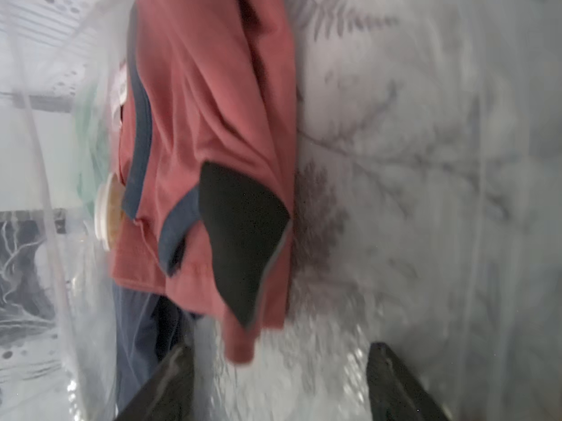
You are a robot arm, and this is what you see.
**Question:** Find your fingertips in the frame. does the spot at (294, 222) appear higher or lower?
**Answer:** higher

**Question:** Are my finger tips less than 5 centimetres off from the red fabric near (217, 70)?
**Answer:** no

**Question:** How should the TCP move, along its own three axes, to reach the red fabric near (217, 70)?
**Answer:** left by 2.2 centimetres, up by 7.5 centimetres and forward by 4.6 centimetres

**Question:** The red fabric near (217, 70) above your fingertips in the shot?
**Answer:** yes

